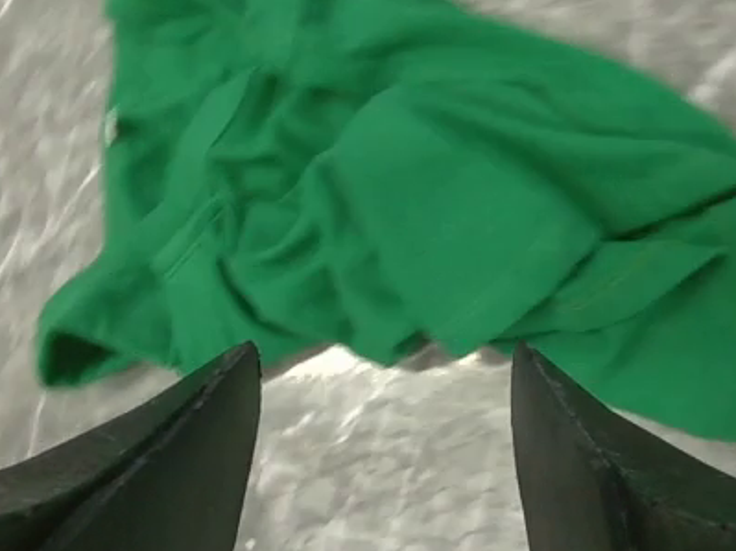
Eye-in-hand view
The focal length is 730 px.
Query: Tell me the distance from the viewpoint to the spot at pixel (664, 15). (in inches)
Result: Around 12.1 inches
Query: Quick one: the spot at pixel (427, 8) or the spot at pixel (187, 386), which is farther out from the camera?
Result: The spot at pixel (427, 8)
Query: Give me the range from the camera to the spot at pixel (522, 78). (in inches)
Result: Around 11.7 inches
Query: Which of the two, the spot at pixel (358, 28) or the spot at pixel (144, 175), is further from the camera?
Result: The spot at pixel (144, 175)
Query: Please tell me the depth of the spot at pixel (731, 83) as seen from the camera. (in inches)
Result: Around 11.5 inches
